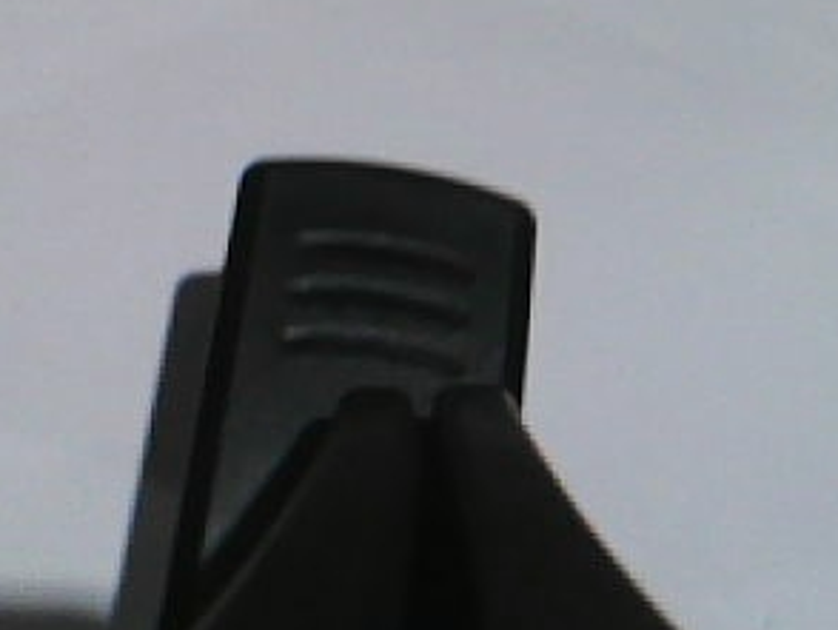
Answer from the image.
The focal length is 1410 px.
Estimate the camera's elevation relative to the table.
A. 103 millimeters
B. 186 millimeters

B.

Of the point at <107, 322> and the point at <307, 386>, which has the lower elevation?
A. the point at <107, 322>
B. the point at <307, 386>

A.

